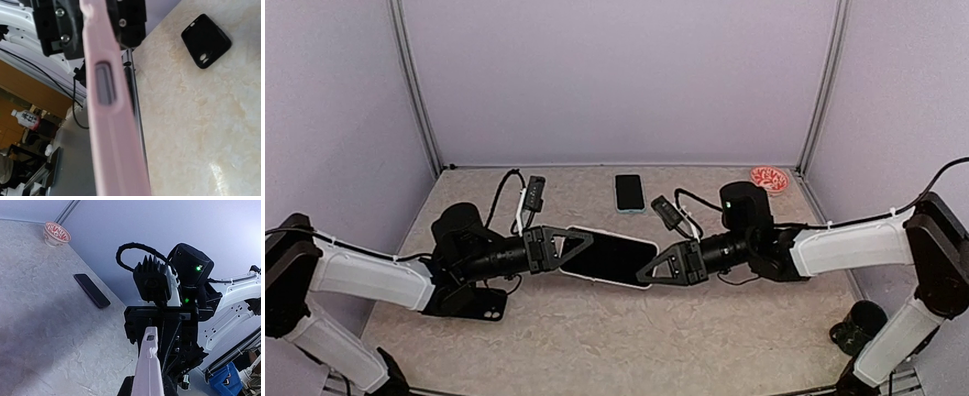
Q1. What's the depth to the pink case seen at (x=148, y=386)?
A: 7.4 cm
B: 10.6 cm
A1. A

Q2. From this vantage point, how far off is pixel (x=10, y=255)?
A: 39.7 cm
B: 98.7 cm
C: 62.6 cm
D: 25.2 cm
A2. A

Q3. Looking at this photo, is pixel (x=188, y=386) or pixel (x=57, y=217) farther from where the picture was taken?
A: pixel (x=188, y=386)
B: pixel (x=57, y=217)
A3. B

